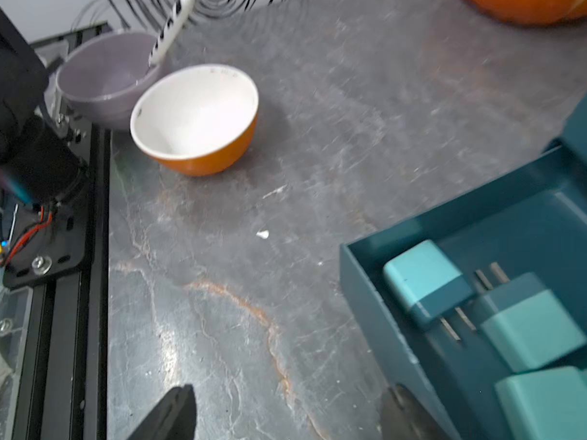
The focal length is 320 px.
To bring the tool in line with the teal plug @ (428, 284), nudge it right.
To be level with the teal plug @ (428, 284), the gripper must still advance eleven centimetres.
